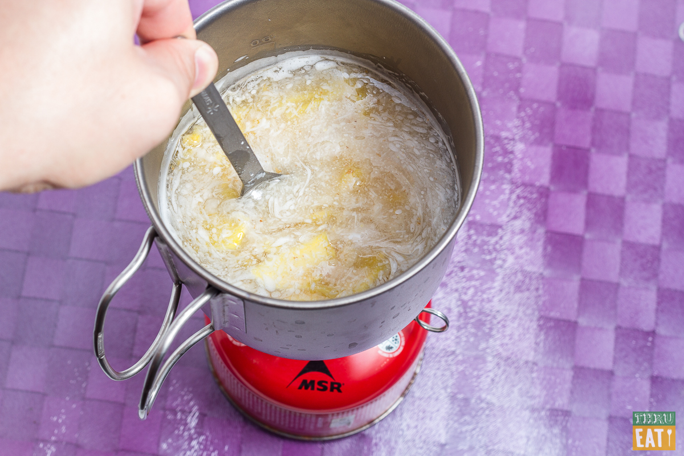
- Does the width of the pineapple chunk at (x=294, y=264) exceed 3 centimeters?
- No
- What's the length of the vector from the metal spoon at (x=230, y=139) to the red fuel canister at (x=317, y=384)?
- 11.7 centimeters
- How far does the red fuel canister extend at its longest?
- 8.3 centimeters
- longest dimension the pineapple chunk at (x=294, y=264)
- 2.8 centimeters
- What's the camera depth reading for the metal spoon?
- 27.3 centimeters
